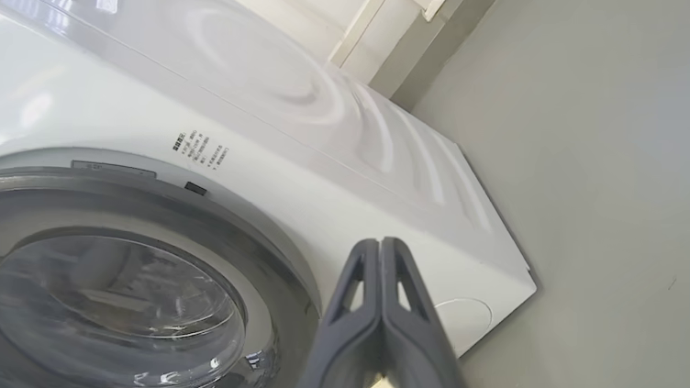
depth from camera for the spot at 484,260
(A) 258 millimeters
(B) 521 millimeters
(B) 521 millimeters
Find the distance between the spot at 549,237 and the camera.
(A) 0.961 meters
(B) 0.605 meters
(B) 0.605 meters
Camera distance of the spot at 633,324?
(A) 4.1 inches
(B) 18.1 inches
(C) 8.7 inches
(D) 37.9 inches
(B) 18.1 inches
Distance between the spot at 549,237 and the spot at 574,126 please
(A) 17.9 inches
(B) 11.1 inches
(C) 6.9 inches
(C) 6.9 inches
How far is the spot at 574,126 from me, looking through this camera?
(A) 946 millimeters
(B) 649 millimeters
(B) 649 millimeters
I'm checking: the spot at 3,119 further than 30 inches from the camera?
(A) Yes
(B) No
(B) No
